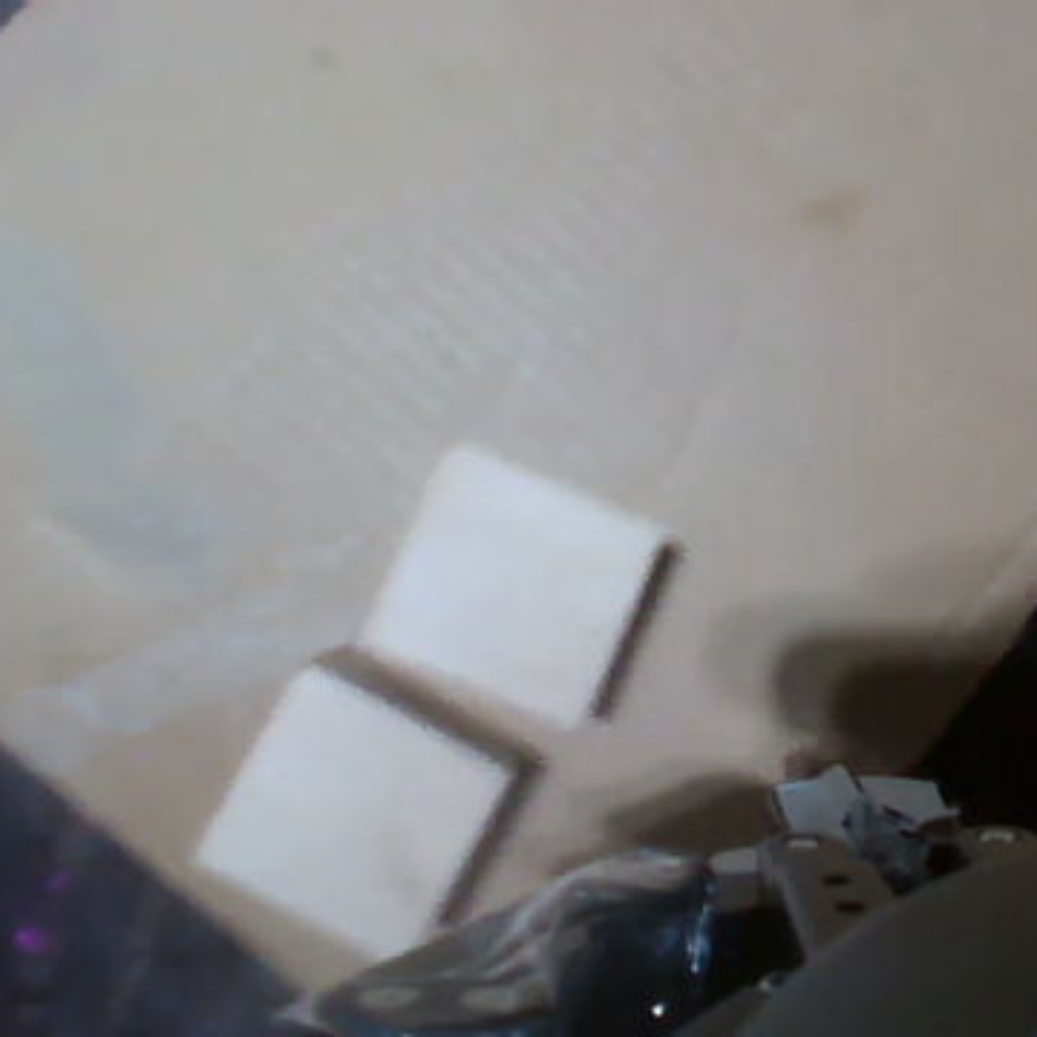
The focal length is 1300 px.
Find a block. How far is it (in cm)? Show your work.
Location: (525, 571)
Endpoints: (404, 542), (626, 638)
Size in the image = √((626 - 404)² + (638 - 542)²) = 242 px
Actual size ≈ 5.2 cm
Distance = focal length · actual size / size in the image = 1300 · 5.2 / 242 = 27.9 cm
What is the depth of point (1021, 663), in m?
0.34
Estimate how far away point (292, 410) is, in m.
0.33
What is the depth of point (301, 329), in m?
0.33
